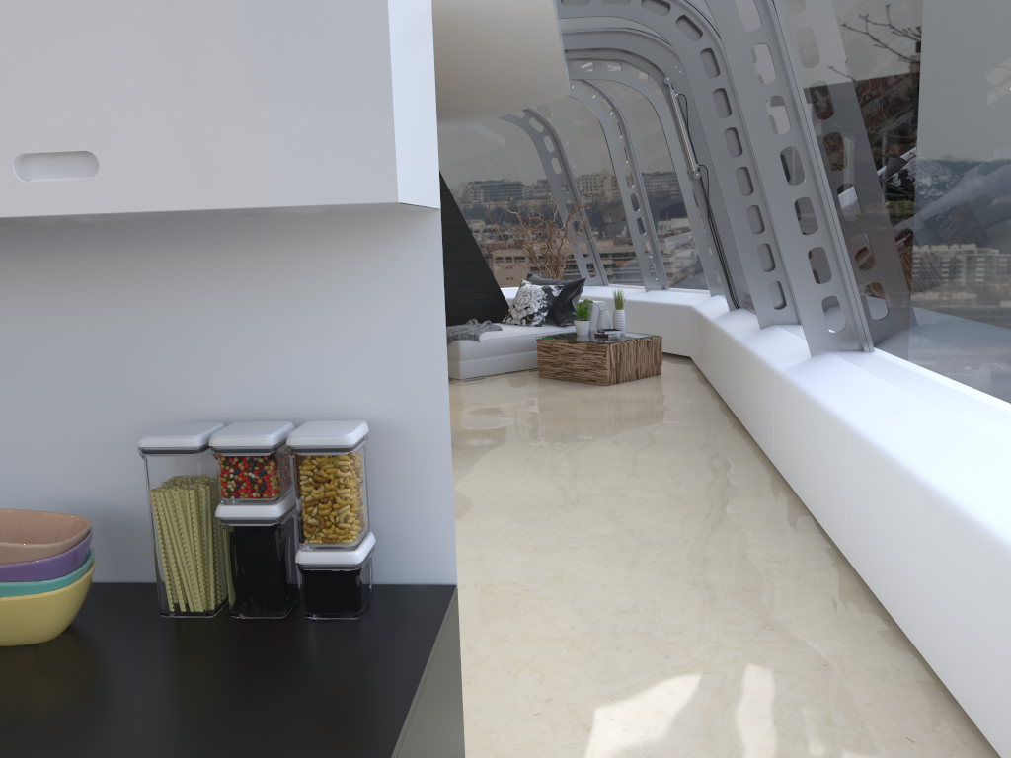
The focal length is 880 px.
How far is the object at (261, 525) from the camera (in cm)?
148.1
